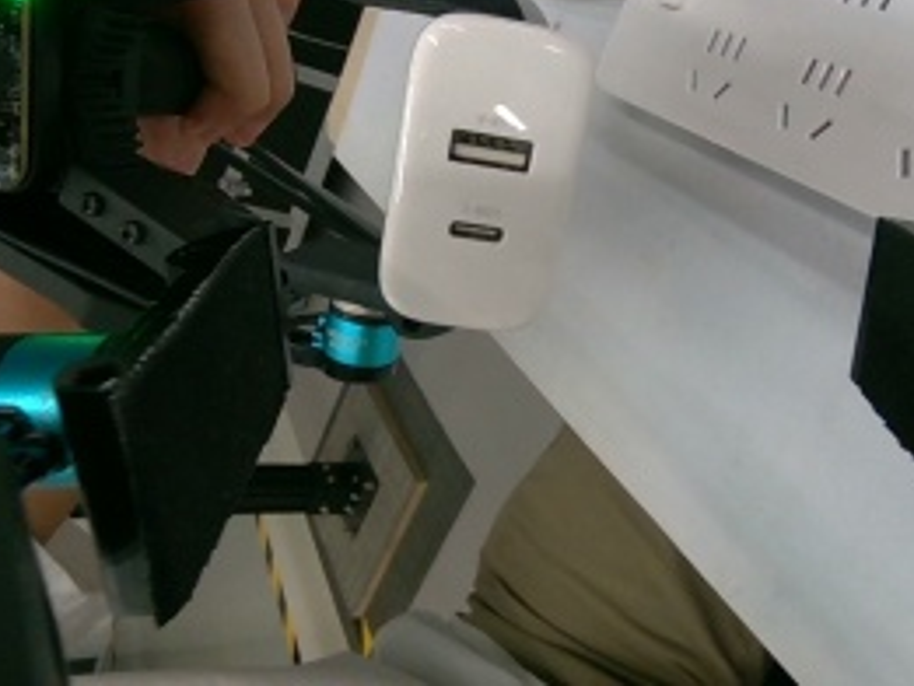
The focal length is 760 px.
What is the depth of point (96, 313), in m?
0.149
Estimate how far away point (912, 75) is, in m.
0.199
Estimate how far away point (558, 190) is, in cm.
11.3
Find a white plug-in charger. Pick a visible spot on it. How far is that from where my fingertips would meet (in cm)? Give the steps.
Where the fingertips would meet: at (556, 309), depth ≈ 11.2 cm
White plug-in charger: at (499, 71), depth ≈ 11.0 cm
Ahead = object depth − fingertip depth = 11.0 − 11.2 = -0.2 cm
Right of the fingertips ≈ -0.8 cm
Down from the fingertips ≈ -3.4 cm
Total distance = √(ahead² + right² + down²) = √((-0.2)² + (-0.8)² + (-3.4)²) = 3.5 cm
